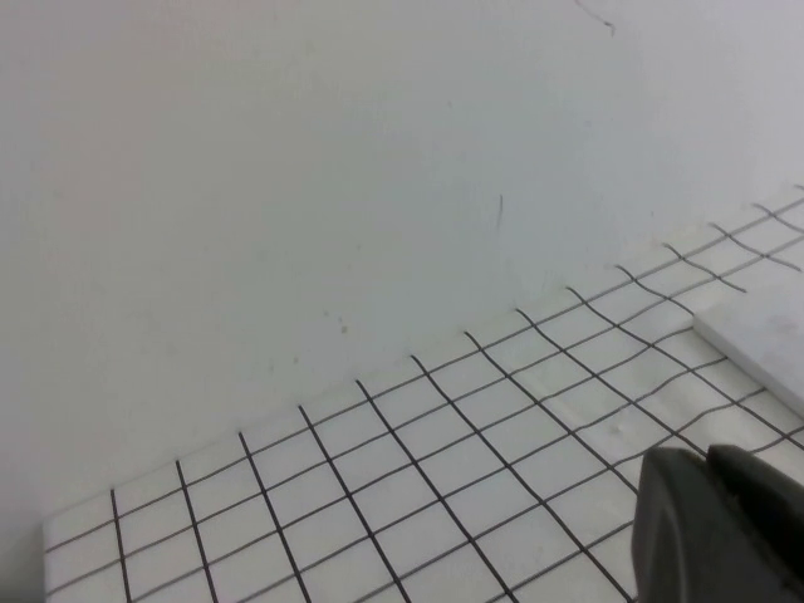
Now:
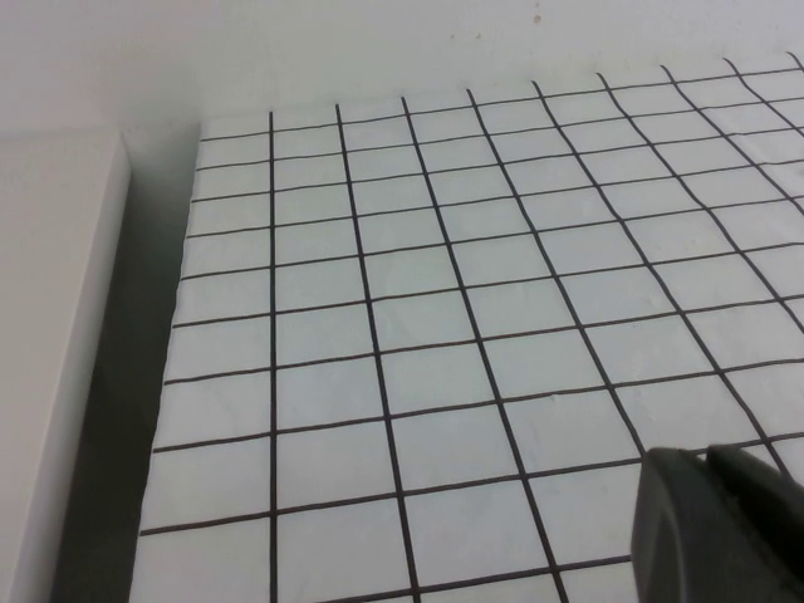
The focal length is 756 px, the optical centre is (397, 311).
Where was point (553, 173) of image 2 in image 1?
[398, 494]
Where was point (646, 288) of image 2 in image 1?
out of view
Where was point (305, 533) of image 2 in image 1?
out of view
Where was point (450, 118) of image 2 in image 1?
[288, 444]
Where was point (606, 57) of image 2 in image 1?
[415, 340]
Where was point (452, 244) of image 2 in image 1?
out of view
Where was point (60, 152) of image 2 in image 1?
out of view
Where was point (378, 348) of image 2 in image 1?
out of view
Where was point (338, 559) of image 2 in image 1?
out of view
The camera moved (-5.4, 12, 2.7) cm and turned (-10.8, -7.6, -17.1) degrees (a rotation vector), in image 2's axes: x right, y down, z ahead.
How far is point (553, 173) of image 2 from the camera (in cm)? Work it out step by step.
Match in image 1: (398, 494)
Lens distortion: small
Without the rotation = (398, 494) rotated by (10.8, 7.6, 17.1) degrees = (464, 358)
Parallax in y = 358 - 173 = 185 px
Pixels from centre = 358 - 311 = 47 px
Depth = (focal length · move down - pixels from centre · move ahead) / parallax = (756 · 12 - 47 · 2.7) / 185 = (9072 - 126.9) / 185 = 8945.1 / 185 = 48.4 cm
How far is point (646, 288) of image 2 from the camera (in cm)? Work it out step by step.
Match in image 1: out of view, so can't triangulate
Depth by eye ≈ 40.1 cm
